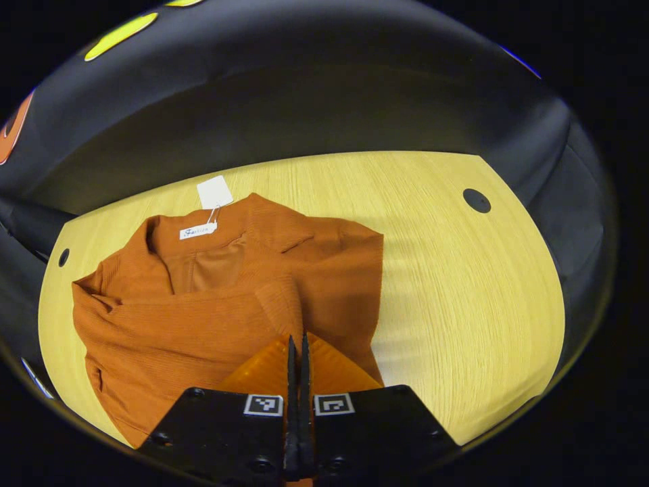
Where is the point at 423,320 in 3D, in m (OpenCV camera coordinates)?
(0.097, 0.081, 0.180)

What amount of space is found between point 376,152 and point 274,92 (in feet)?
0.640

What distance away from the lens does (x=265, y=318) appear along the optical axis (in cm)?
18.0

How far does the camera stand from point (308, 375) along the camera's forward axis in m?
0.087

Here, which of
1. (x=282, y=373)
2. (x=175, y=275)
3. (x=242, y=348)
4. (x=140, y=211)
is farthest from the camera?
(x=140, y=211)

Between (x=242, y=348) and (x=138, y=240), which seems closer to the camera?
(x=242, y=348)

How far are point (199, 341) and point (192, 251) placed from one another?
12.5 cm

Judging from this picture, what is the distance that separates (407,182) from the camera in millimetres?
279

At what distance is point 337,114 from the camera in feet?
0.815

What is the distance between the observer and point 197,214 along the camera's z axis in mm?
261

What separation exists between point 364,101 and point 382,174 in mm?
123

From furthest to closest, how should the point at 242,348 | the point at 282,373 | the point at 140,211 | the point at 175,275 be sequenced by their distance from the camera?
1. the point at 140,211
2. the point at 175,275
3. the point at 242,348
4. the point at 282,373

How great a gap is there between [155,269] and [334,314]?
0.226 m

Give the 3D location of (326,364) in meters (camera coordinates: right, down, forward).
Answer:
(0.003, 0.073, 0.099)

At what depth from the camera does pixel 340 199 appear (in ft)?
0.869

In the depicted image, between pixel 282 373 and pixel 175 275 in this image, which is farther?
pixel 175 275

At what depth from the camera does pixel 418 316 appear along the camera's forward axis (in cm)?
18.2

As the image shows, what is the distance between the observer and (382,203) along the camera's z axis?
259 mm

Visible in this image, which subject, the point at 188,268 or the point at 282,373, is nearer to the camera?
the point at 282,373

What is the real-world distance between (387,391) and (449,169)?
1.198 ft

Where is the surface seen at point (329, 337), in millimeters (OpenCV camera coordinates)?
(6, 92, 172)

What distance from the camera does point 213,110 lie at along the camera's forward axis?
211 millimetres

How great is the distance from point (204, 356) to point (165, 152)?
1.116 ft
